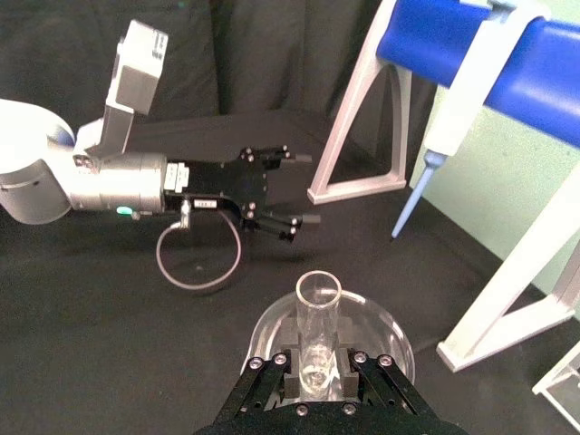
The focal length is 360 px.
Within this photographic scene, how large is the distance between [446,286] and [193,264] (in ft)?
0.986

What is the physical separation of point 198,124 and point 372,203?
39.8cm

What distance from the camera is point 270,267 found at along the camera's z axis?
0.423 m

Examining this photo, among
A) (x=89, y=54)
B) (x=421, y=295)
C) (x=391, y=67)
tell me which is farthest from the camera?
(x=89, y=54)

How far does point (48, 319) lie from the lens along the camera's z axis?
13.61 inches

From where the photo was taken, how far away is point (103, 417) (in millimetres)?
282

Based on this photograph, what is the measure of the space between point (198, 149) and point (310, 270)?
0.349 meters

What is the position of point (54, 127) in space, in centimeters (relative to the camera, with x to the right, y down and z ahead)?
(-21.8, -8.5, 32.8)

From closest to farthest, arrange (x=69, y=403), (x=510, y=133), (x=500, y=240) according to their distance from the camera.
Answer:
1. (x=69, y=403)
2. (x=510, y=133)
3. (x=500, y=240)

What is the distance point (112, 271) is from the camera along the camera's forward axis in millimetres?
400

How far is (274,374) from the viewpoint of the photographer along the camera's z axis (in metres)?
0.144

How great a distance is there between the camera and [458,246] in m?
0.482

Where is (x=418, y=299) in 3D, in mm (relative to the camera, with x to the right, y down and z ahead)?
(147, 93, 406)

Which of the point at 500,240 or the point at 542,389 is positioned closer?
the point at 542,389

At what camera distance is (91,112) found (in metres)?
0.671

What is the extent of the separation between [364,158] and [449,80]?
328mm

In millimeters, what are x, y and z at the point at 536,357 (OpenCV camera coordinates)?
(245, 139, 352)

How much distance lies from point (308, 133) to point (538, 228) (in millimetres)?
529

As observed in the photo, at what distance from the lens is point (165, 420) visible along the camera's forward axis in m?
0.283

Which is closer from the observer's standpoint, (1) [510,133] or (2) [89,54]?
(2) [89,54]

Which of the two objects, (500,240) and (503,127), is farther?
(500,240)

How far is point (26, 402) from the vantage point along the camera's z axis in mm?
286

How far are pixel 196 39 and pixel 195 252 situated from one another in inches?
17.17
